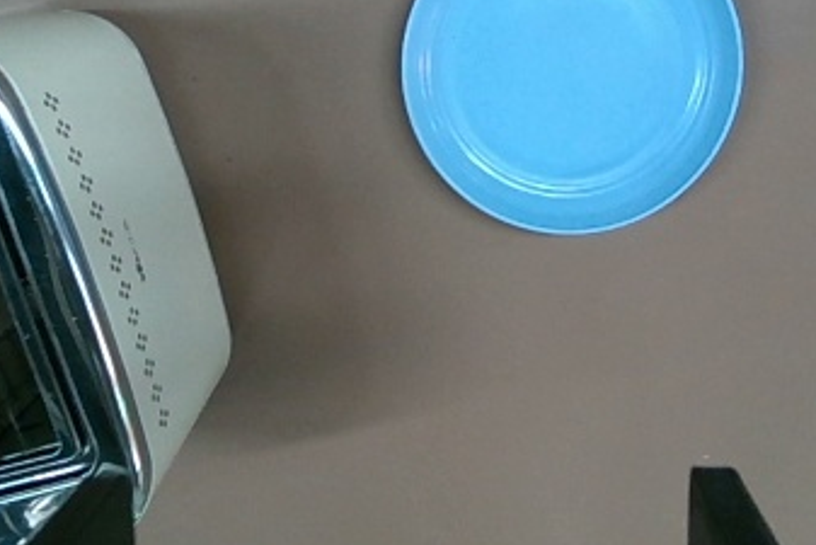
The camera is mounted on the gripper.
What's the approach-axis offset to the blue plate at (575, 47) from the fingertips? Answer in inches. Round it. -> 16 inches.
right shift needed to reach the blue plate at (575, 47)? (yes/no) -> Yes.
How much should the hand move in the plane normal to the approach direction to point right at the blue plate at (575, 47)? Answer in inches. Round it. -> 3 inches to the right, 3 inches up.
